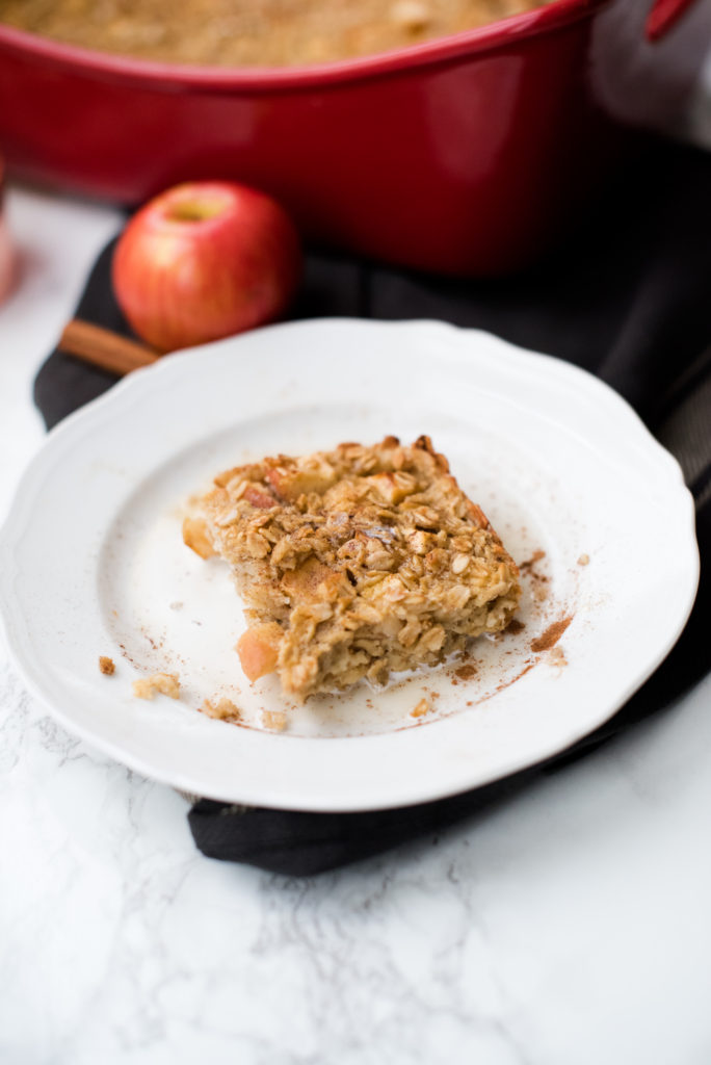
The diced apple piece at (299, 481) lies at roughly 449 millimetres from the camera.
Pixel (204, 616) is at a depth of 442 millimetres.
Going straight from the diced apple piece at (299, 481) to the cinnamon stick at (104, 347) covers 118 millimetres.
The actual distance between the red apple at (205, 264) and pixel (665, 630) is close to 215 millimetres.
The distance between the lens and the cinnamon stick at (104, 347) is 528 millimetres.
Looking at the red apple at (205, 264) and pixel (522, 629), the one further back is the red apple at (205, 264).
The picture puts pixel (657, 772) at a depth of 407 millimetres.
